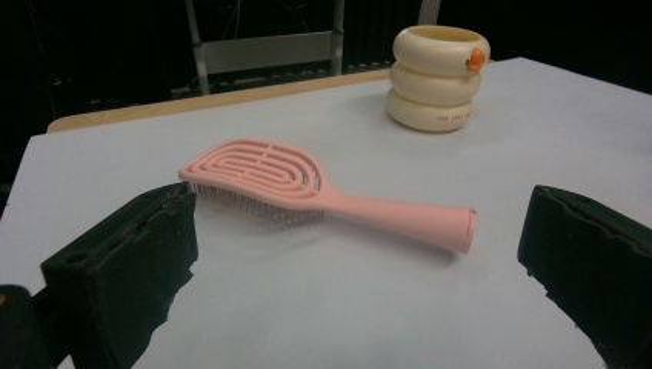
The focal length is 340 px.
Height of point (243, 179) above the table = 3.5 cm
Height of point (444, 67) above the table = 7.6 cm
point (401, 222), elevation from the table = 2.4 cm
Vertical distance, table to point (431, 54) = 8.7 cm
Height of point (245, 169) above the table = 3.4 cm
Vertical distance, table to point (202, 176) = 3.4 cm
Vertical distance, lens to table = 17.6 cm
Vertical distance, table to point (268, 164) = 3.1 cm
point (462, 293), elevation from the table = 0.0 cm
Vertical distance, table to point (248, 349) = 0.0 cm
